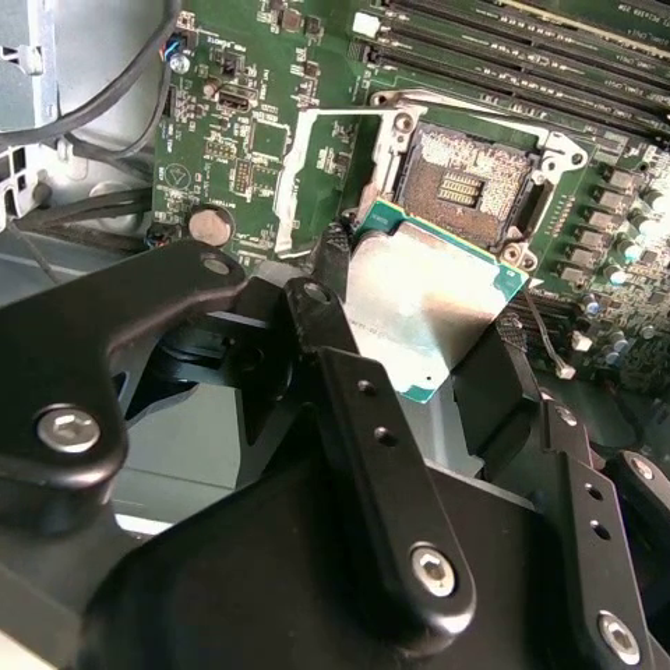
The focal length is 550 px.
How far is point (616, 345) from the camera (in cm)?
30.3
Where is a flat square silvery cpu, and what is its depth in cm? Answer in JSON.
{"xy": [426, 300], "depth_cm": 14.6}
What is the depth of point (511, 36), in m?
0.224
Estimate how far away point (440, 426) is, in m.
0.267
